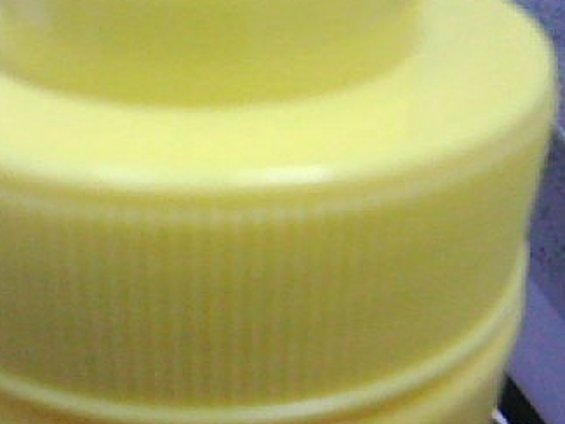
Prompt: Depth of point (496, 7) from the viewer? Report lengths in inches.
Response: 3.1 inches

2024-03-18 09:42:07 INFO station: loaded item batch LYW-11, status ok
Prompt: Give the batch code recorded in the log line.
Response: LYW-11

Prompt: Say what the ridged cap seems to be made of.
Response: Plastic

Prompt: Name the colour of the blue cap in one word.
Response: Yellow

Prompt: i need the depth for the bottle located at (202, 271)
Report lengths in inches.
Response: 2.2 inches

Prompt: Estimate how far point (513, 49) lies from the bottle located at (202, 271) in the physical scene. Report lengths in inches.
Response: 1.3 inches

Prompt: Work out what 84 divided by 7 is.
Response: It is 12

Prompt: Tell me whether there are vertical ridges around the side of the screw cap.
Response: Yes, the side of the cap has fine vertical ridges.

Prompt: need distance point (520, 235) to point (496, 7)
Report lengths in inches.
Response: 0.8 inches

